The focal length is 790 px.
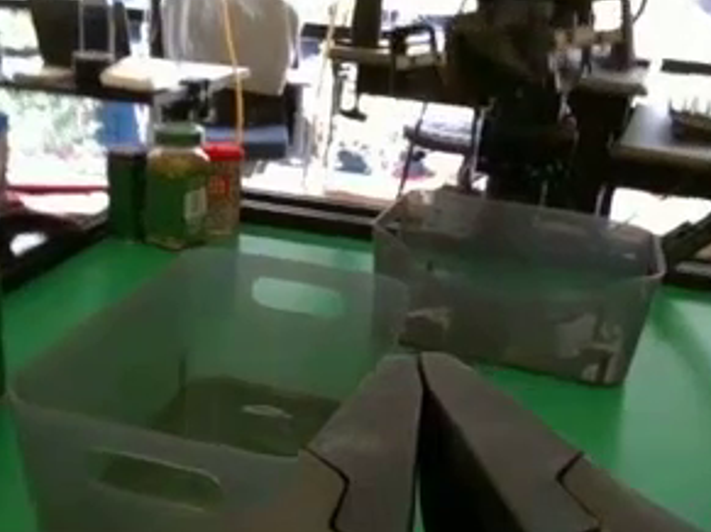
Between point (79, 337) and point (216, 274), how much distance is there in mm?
127

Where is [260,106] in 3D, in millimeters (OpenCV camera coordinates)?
(-371, -622, 3063)

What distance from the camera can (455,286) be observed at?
0.53m

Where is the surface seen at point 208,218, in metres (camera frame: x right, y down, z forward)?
(-0.137, -0.045, 0.736)

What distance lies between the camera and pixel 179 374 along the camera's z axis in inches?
18.63

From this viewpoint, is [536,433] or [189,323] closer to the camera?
[536,433]

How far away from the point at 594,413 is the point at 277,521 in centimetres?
46.5

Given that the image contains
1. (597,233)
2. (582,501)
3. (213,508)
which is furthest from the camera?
(597,233)

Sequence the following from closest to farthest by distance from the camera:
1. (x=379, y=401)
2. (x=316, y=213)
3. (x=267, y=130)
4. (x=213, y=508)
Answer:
1. (x=379, y=401)
2. (x=213, y=508)
3. (x=316, y=213)
4. (x=267, y=130)

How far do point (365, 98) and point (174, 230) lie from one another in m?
0.61

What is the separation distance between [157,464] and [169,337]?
161 millimetres

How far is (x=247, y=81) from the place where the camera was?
9.911 ft

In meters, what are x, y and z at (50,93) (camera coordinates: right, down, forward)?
(-0.829, -0.467, 2.120)

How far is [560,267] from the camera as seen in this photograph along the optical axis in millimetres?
597

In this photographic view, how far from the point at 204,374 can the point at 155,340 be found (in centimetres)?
6.1

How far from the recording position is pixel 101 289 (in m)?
0.61

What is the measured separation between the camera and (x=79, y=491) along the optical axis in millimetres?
304

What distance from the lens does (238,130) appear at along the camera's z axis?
274.2cm

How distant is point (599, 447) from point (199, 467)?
0.26 metres

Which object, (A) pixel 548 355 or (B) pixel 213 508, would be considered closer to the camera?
(B) pixel 213 508

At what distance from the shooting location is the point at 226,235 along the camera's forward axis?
760 millimetres

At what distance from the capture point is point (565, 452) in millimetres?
74

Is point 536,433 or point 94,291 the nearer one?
point 536,433
